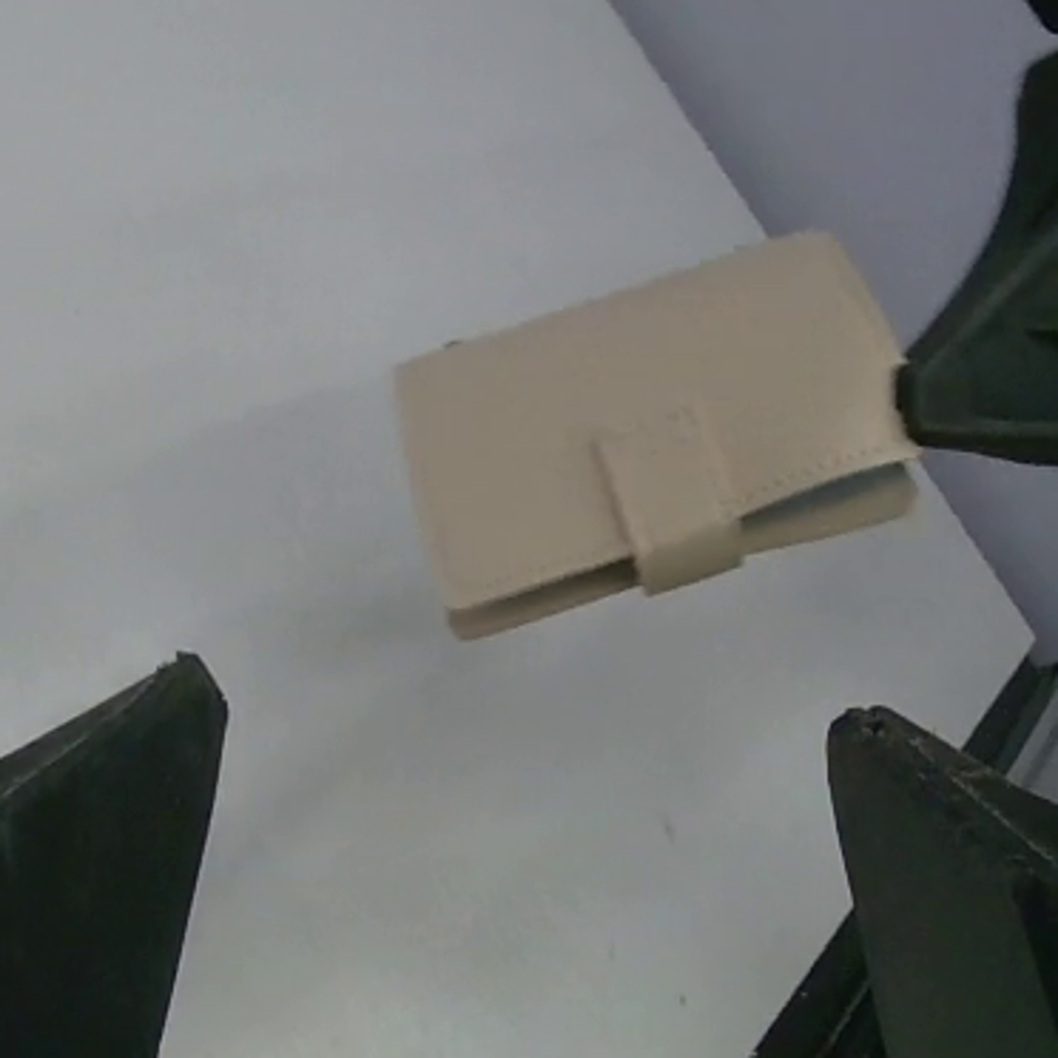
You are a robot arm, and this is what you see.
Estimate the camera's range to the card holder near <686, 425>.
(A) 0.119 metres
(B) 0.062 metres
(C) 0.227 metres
C
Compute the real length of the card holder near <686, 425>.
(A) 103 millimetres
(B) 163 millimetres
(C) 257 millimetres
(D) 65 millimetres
A
